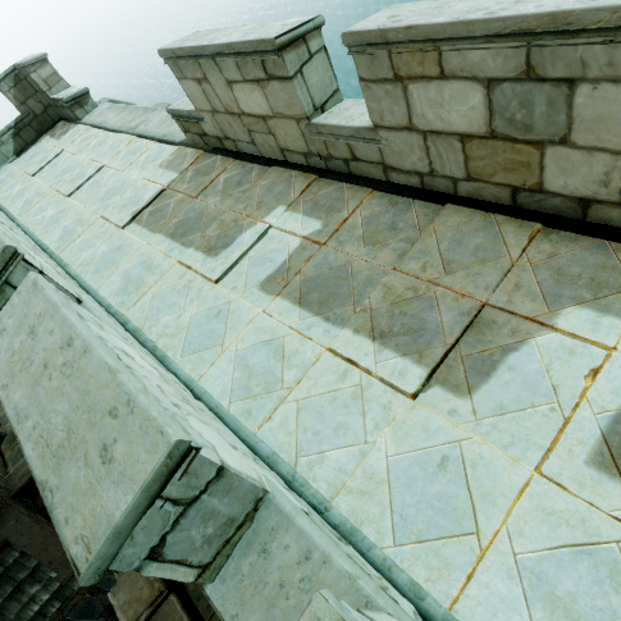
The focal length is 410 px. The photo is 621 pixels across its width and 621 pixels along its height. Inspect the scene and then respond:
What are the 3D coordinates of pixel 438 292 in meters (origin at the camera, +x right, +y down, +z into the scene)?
(1.01, -0.13, 3.19)

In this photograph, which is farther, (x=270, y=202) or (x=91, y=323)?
(x=270, y=202)

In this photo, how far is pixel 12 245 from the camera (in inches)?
142

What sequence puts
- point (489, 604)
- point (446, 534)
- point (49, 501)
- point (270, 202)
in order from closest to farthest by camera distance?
1. point (49, 501)
2. point (489, 604)
3. point (446, 534)
4. point (270, 202)

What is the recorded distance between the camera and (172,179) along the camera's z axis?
650 cm

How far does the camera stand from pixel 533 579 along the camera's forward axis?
1889 mm

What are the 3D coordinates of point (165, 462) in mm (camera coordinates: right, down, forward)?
(-553, 589, 1553)

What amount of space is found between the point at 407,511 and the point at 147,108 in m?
9.44

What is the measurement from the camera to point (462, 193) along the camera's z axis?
3667 mm

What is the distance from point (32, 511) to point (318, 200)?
1070cm

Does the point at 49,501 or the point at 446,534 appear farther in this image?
the point at 446,534

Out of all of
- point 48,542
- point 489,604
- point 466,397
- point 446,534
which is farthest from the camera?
point 48,542

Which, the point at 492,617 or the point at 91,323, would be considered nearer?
the point at 492,617

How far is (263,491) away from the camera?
206cm

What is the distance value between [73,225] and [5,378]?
17.1 ft

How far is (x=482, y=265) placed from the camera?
319 cm

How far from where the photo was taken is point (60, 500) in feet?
5.68

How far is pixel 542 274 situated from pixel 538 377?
2.74 ft

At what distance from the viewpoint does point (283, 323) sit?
12.2ft

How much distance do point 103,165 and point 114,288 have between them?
161 inches

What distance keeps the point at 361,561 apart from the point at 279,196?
4.00 metres

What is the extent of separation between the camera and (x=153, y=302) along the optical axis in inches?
187

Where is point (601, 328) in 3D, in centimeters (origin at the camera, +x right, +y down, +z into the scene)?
(186, 12, 253)
